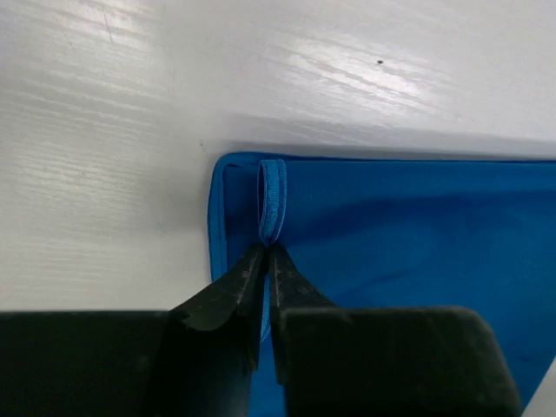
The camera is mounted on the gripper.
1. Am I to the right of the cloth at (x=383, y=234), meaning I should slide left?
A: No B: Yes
A
